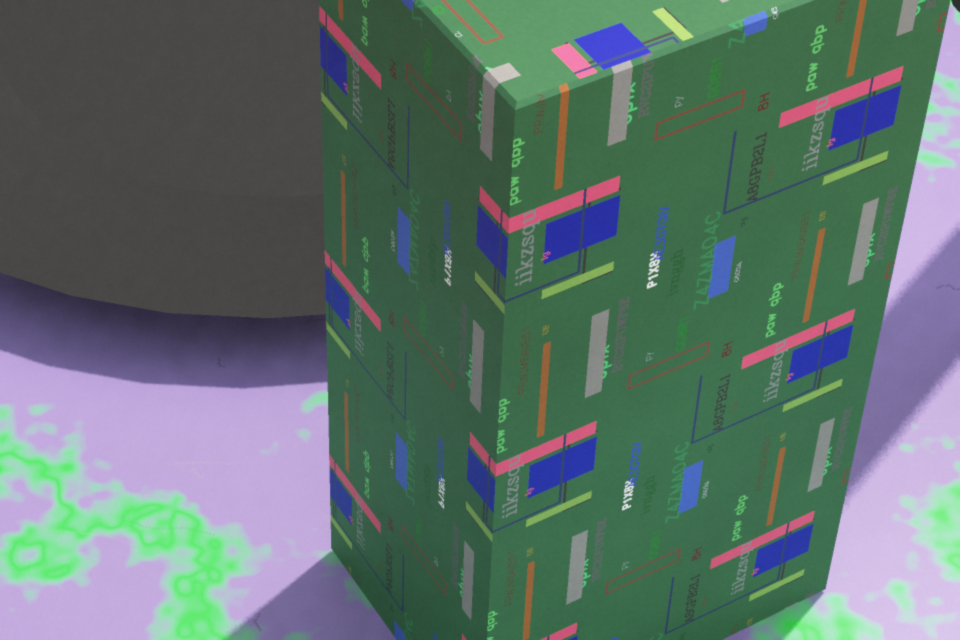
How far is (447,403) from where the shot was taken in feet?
1.41

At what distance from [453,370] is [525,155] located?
6.3cm

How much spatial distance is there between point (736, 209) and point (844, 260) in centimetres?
3.8

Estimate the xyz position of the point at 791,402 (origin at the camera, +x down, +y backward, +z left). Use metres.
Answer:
(0.016, -0.460, -0.061)

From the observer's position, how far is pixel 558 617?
0.46 metres

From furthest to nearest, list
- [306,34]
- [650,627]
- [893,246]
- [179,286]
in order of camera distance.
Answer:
1. [306,34]
2. [179,286]
3. [650,627]
4. [893,246]

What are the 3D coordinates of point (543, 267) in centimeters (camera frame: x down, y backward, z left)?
(-0.9, -39.1, -1.1)

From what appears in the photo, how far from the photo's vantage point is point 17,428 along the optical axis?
0.55 m

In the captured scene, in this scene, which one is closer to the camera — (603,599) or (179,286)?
(603,599)

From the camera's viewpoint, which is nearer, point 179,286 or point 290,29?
point 179,286

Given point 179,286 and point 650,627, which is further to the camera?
point 179,286

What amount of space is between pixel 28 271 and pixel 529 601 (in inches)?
6.63

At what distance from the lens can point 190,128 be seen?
616 mm

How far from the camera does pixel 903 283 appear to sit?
588mm

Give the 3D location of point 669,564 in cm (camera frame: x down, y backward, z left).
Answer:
(4.9, -47.4, -3.8)

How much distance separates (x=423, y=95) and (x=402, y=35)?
1.0cm

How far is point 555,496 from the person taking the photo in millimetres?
436

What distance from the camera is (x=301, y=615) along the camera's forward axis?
1.669ft

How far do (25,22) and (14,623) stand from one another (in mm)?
205

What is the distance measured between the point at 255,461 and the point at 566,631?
4.04 inches

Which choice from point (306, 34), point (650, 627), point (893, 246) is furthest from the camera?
point (306, 34)

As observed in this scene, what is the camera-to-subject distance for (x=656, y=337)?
1.382 ft

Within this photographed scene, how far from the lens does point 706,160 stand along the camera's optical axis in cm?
39.6
